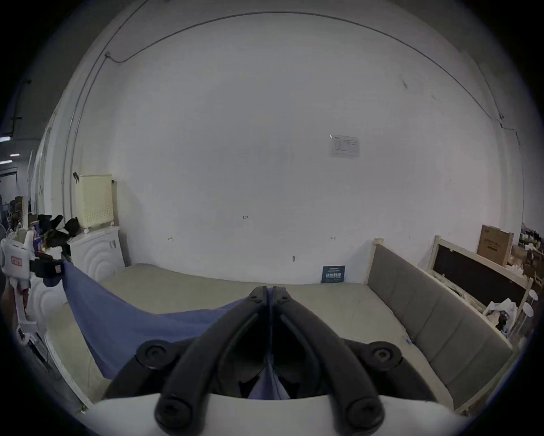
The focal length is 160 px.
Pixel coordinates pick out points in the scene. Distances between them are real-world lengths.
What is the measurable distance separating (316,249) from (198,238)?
86.0 cm

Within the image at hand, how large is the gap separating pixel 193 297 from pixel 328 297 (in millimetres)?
847

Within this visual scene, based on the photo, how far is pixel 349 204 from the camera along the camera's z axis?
1.009 metres

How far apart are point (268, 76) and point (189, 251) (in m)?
1.469

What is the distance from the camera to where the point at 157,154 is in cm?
104.4

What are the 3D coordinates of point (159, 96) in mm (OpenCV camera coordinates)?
(-1042, -1118, 956)

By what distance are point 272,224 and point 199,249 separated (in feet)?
1.953

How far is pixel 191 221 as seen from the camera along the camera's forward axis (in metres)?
1.107

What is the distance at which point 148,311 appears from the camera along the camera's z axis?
615 millimetres

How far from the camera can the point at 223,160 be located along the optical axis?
40.41 inches

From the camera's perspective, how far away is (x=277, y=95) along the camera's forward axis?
921mm

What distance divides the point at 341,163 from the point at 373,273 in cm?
79.6

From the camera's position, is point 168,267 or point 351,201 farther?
point 168,267

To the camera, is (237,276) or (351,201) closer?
(351,201)

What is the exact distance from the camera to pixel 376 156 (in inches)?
36.92

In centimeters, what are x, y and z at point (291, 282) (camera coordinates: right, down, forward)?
(14.1, 47.4, 112.8)

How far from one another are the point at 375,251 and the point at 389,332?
598 millimetres

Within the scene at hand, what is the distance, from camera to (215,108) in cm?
96.7

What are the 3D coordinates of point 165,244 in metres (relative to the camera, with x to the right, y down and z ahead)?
(-0.904, 0.221, 1.159)

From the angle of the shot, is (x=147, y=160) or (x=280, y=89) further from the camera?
(x=147, y=160)

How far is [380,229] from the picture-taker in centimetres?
101.6
